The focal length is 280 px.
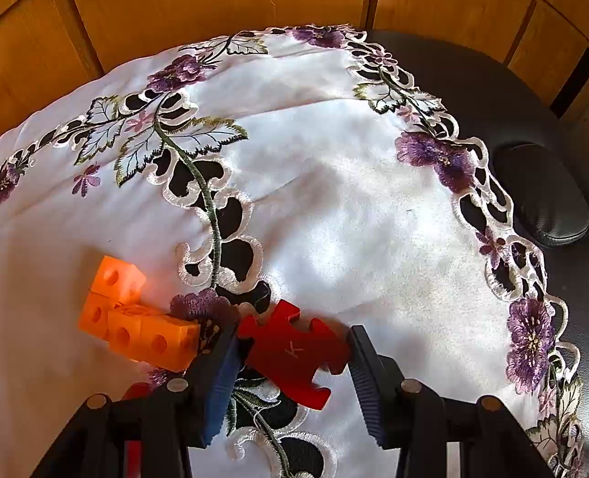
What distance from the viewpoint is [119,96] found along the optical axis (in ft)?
0.65

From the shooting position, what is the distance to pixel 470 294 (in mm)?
129

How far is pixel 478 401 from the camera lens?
64 millimetres

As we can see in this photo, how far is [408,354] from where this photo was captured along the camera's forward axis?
0.12 meters

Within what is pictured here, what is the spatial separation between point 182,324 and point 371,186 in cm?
12.3

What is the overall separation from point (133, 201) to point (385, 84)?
0.21m

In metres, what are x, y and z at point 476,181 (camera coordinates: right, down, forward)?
(0.127, -0.043, 0.164)

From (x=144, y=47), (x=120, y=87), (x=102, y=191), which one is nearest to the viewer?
(x=102, y=191)

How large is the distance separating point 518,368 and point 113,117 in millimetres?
337

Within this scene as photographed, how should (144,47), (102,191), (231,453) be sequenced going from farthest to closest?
1. (144,47)
2. (102,191)
3. (231,453)

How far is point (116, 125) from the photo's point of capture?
181mm

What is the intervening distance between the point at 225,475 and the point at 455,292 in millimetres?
146

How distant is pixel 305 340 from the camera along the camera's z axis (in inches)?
4.30

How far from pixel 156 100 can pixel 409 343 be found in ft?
0.81

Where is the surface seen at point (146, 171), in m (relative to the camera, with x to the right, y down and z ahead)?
(-0.096, -0.045, 0.161)

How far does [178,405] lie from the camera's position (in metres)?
0.07

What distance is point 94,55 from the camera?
0.23 meters

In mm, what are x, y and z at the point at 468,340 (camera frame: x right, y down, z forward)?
(90, 51, 117)

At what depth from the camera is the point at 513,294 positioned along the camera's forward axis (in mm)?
128

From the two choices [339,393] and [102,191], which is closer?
[339,393]

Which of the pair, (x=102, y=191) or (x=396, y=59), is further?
(x=396, y=59)

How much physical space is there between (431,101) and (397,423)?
23.9 cm
